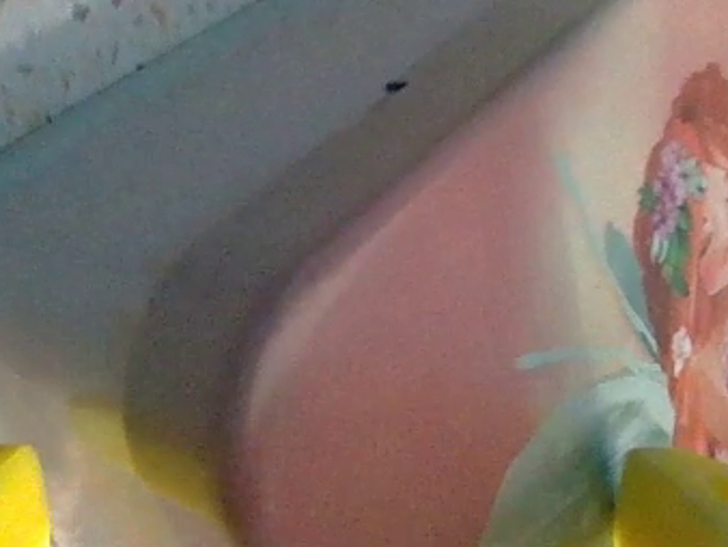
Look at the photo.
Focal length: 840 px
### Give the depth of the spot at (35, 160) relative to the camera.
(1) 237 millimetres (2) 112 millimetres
(2) 112 millimetres

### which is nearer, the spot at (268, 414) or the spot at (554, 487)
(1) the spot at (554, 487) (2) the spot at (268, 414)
(2) the spot at (268, 414)

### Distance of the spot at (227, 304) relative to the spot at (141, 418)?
12 millimetres

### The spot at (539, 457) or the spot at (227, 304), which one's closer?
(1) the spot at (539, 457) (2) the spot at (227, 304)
(2) the spot at (227, 304)

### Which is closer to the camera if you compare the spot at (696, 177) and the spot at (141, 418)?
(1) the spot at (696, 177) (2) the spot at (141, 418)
(2) the spot at (141, 418)

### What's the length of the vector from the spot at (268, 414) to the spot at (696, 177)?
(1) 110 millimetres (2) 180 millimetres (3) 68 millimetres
(3) 68 millimetres

